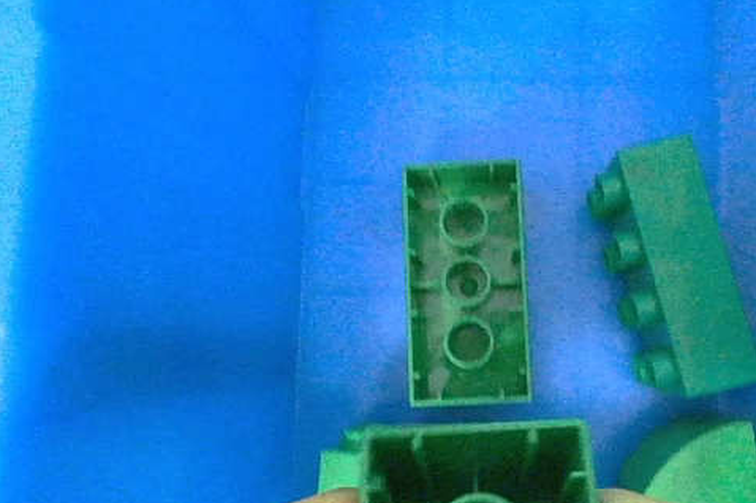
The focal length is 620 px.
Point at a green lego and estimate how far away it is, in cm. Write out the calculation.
Position in the image: (669, 253)
Edge pixels: (633, 147), (705, 392)
Apparent size = √((705 − 633)² + (392 − 147)²) = 255 px
True size ≈ 6.4 cm
Distance from the camera = focal length × true size ÷ apparent size = 620 × 6.4 ÷ 255 = 15.6 cm
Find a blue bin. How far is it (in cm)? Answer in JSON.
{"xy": [209, 87], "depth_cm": 12.8}
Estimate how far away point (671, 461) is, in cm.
14.8
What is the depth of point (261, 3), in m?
0.152
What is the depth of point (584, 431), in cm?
8.5
